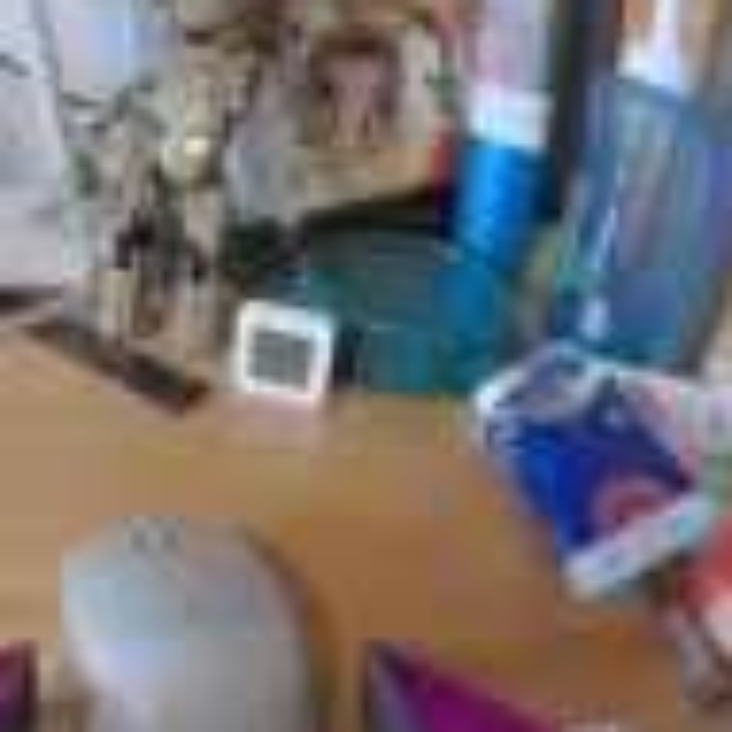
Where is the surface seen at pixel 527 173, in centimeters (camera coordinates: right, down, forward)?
(9.8, -10.9, 37.2)

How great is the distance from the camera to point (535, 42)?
1.246 ft

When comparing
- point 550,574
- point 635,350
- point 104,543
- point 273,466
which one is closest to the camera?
point 104,543

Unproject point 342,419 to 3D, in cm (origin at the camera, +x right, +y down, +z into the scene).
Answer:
(-1.0, 2.4, 30.9)

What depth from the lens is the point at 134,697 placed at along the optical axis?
5.90 inches

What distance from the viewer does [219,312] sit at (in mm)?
328

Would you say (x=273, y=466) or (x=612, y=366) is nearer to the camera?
(x=273, y=466)

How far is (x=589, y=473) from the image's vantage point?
27.0 centimetres

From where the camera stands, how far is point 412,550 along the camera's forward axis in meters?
0.252

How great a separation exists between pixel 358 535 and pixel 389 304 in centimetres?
13.1

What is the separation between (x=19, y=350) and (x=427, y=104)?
278 mm

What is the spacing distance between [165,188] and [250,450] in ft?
0.457

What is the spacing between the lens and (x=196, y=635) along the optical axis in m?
0.168

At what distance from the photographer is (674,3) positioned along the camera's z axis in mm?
274

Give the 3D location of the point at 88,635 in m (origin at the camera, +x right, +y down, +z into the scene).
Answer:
(-0.072, 0.074, 0.161)

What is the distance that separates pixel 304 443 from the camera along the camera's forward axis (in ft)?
0.958

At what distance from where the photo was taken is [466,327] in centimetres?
34.7

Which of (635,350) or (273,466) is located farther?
(635,350)

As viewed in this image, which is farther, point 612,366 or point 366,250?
point 366,250

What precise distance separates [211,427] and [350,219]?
19.0cm

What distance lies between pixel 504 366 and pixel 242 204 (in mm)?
192

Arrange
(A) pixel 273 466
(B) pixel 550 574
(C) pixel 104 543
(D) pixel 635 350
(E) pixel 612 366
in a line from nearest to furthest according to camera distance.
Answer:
(C) pixel 104 543, (B) pixel 550 574, (A) pixel 273 466, (E) pixel 612 366, (D) pixel 635 350

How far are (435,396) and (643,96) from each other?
186 mm
